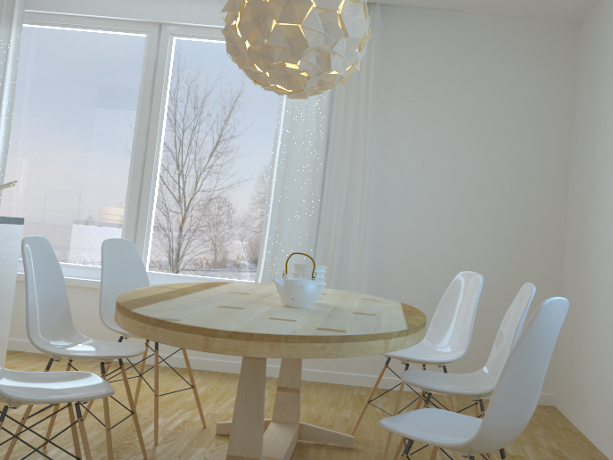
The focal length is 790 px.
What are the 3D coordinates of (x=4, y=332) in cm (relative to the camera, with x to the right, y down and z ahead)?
(-173, 58, 472)

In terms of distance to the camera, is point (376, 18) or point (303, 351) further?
point (376, 18)

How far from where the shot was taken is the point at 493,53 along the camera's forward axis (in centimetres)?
553

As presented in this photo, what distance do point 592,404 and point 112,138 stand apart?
3748mm

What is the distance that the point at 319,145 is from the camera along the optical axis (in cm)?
555

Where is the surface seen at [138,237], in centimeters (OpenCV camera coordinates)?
(-121, 5, 582)

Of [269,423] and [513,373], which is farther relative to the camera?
[269,423]

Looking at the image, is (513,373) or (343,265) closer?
(513,373)

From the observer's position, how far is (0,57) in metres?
5.82

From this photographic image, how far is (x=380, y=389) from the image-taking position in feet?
18.2

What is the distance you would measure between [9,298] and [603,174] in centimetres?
355

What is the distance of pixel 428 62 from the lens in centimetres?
557

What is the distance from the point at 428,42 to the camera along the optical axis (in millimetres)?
5576

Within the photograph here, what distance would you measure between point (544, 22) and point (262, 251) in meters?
2.61

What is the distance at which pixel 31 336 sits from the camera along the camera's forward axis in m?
3.14

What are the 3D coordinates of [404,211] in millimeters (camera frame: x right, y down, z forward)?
(699, -129, 5572)

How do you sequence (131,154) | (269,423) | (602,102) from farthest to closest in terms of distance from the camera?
(131,154) > (602,102) > (269,423)

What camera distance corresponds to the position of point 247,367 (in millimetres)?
2695

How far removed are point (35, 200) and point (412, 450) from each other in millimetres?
3446

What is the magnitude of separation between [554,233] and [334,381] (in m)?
1.86

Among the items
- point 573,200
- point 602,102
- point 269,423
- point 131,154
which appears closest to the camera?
point 269,423

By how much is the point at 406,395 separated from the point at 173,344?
335 centimetres

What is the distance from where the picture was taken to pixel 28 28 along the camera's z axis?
19.6ft
